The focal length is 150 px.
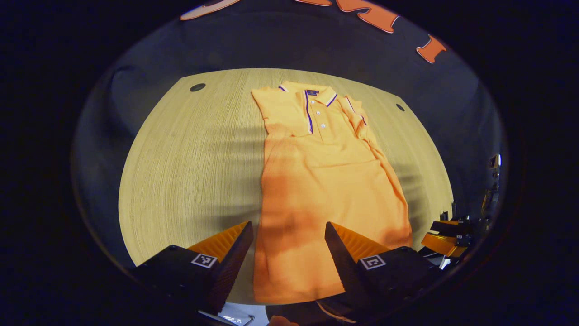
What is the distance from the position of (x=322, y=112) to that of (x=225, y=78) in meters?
0.370

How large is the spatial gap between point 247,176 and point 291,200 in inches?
3.39

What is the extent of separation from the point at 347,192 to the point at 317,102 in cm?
27.6

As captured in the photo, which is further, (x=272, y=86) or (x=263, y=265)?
(x=272, y=86)

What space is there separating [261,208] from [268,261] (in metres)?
0.096

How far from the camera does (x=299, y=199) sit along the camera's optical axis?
0.224m

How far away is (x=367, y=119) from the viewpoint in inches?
14.64

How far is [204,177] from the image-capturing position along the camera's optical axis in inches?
8.65

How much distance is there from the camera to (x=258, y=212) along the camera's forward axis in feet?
0.687

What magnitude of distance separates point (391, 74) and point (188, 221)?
3.021ft

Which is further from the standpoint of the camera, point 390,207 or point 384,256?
point 390,207

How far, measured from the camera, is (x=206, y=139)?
0.840 ft

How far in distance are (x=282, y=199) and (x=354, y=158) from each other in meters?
0.179

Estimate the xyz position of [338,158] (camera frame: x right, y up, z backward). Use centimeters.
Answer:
(9.9, 1.7, -27.8)

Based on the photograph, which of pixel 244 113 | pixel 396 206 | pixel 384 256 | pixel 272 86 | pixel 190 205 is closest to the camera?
pixel 384 256

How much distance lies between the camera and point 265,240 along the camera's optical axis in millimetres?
184

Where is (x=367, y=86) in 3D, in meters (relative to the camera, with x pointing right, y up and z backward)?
(0.384, 0.437, -0.530)

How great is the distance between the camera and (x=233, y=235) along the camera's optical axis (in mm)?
112

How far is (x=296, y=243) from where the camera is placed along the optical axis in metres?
0.189

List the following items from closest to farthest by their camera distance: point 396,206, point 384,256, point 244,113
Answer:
point 384,256, point 396,206, point 244,113

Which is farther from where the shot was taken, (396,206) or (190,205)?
(396,206)

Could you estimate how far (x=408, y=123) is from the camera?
442mm

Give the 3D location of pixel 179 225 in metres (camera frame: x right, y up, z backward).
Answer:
(-0.184, -0.115, -0.171)
